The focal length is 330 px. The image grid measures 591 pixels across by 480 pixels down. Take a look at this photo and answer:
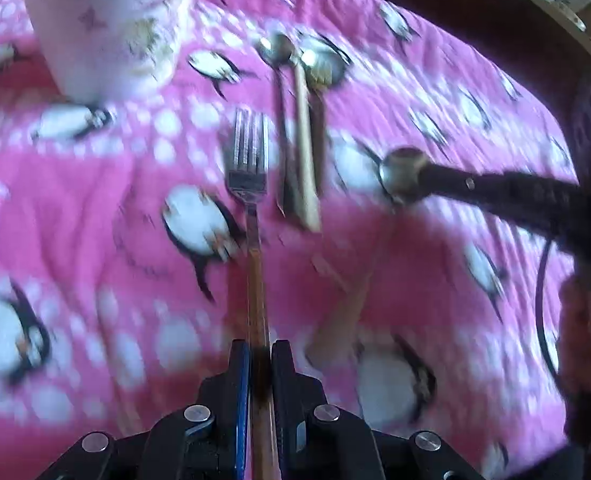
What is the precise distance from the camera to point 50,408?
0.091m

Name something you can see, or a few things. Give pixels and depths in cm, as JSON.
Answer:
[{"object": "pink penguin cloth", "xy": [49, 223], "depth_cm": 12.5}]

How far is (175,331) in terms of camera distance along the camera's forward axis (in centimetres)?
12.5

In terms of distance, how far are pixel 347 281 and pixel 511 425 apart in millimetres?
157

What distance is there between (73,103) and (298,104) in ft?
0.503

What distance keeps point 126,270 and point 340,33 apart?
29.6cm

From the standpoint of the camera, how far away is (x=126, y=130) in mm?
165

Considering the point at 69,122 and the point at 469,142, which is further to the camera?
the point at 469,142

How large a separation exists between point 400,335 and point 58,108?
0.801 ft

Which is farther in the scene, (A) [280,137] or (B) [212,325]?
(A) [280,137]

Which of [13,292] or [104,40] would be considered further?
[104,40]

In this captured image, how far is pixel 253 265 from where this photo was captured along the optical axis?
0.148 m

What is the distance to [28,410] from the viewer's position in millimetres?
85

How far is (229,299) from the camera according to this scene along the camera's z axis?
0.460 ft

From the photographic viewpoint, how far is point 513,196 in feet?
0.447

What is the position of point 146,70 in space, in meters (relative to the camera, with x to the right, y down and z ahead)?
(-0.086, -0.107, 0.167)

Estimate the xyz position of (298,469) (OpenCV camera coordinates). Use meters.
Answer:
(0.002, 0.050, 0.060)

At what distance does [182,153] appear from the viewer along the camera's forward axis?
6.67 inches
